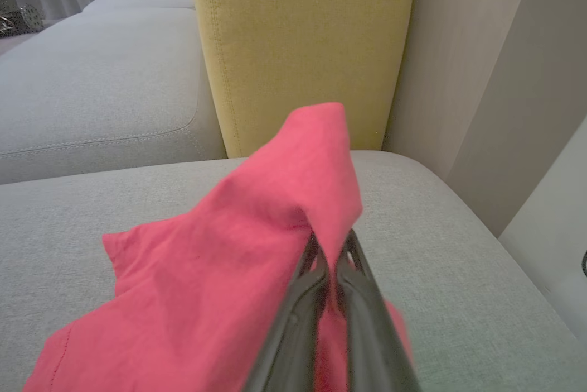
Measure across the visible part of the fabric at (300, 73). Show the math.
Actual size ≈ 29.6 cm
Edge pixels: (209, 73), (397, 73)
Apparent size = 397 - 209 = 188 px
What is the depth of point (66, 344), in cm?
15.6
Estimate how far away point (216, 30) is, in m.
0.36
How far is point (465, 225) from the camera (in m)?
0.30
